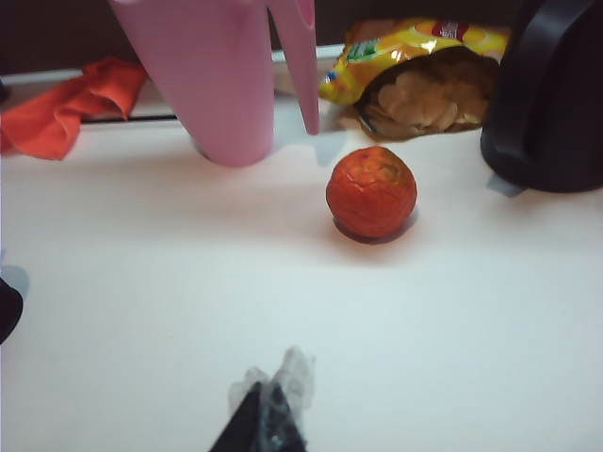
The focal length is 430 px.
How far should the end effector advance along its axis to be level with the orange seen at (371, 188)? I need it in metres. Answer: 0.232 metres along the approach axis.
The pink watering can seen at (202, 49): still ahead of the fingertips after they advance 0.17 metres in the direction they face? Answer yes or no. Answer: yes
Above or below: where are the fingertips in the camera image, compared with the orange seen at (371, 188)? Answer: The fingertips appear below the orange seen at (371, 188) in the camera image.
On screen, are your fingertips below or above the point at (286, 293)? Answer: In the image, the fingertips are below the point at (286, 293).
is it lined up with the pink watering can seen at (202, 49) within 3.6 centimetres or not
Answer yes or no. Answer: no
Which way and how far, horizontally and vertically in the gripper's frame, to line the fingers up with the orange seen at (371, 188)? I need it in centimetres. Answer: It's 5.4 centimetres right and 6.6 centimetres down.
